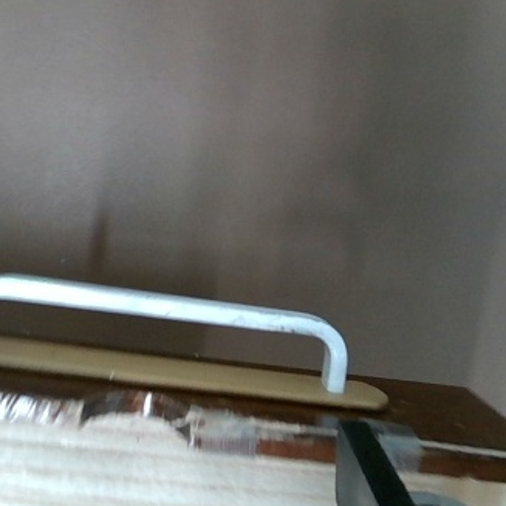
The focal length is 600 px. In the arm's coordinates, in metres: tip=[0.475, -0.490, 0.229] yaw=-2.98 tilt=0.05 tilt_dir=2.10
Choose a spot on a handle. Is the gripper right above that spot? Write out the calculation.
Handle: pixel (149, 310)
Spot straight below the gripper: (172, 316)
Error right in the image: about -0.011 m
Error up in the image: about 0.003 m
Image right, in the arm's axes = (cos(yaw), sin(yaw)) = (cos(-2.98), sin(-2.98)) = (-0.987, -0.161)
Image up, in the arm's axes = (-sin(yaw), cos(yaw)) = (0.161, -0.987)
Move = error right * image right + error up * image up = -0.011 * (-0.987, -0.161) + 0.003 * (0.161, -0.987) = (0.011, -0.001) m
New position = tip + move = (0.475, -0.490) + (0.011, -0.001) = (0.486, -0.491) m
Distance to move = sqrt(0.011^2 + (-0.001)^2) = 0.011 m
Lined up (within 0.02 m)? 0.011 < 0.02, so yes
